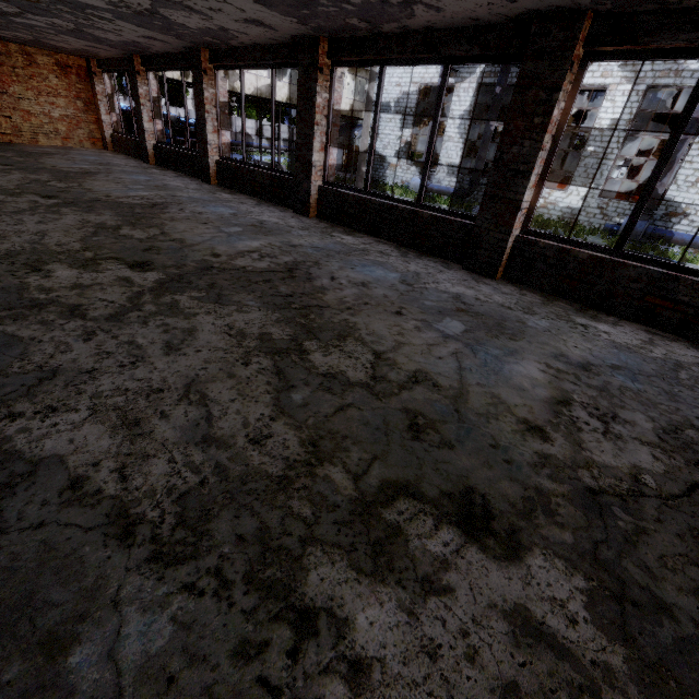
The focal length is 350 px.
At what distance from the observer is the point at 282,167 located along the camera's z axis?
975 inches

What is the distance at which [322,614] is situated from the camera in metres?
1.38

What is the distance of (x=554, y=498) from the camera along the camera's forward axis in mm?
2004

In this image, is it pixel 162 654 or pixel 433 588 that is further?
pixel 433 588

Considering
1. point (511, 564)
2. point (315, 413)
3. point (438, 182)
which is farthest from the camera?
point (438, 182)

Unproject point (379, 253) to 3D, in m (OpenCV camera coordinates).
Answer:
(0.52, -1.66, 6.09)

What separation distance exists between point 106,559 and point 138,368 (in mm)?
1437

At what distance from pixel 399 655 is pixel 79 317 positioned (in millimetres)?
3440

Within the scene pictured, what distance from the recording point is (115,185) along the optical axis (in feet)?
28.3

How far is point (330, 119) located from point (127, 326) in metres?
6.34

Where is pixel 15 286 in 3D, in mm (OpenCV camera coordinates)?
(-3280, -617, 3436)

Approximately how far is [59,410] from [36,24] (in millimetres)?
12619

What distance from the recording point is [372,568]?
1.55m

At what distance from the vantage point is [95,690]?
1.13 metres

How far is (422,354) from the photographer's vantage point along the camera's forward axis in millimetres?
3248

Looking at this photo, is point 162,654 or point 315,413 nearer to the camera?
point 162,654

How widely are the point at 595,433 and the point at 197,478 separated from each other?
2.70m

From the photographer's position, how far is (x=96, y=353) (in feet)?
8.75

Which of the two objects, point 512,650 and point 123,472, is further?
point 123,472

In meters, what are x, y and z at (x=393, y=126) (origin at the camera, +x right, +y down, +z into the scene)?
(3.40, -17.16, 26.86)

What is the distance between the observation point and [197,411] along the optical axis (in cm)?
226

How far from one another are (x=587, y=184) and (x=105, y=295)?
80.6 ft

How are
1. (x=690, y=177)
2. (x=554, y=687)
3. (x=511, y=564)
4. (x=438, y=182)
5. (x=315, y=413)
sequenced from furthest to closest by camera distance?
(x=438, y=182) > (x=690, y=177) > (x=315, y=413) > (x=511, y=564) > (x=554, y=687)
